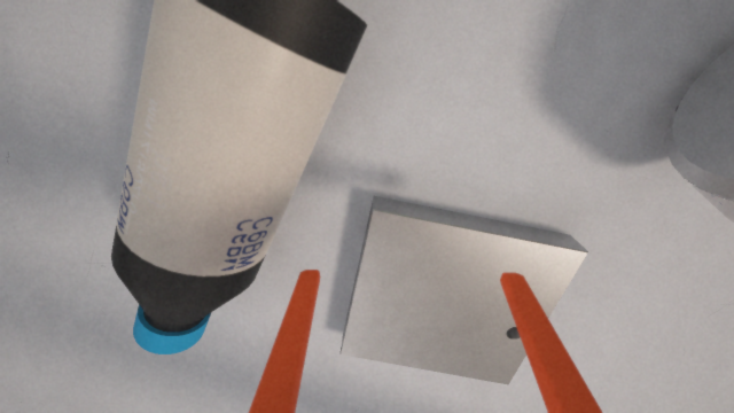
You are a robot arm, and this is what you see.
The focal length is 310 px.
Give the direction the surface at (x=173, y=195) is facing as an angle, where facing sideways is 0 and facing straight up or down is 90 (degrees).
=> 88
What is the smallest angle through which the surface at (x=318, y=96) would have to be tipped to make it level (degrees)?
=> 62
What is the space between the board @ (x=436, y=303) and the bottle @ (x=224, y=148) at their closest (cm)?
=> 3.3
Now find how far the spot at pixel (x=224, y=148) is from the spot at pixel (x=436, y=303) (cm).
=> 11.7
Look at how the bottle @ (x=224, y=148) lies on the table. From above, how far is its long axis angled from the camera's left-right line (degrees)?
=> 63
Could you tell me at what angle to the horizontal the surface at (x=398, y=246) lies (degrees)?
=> 0
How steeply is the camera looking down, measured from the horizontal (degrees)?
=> 65
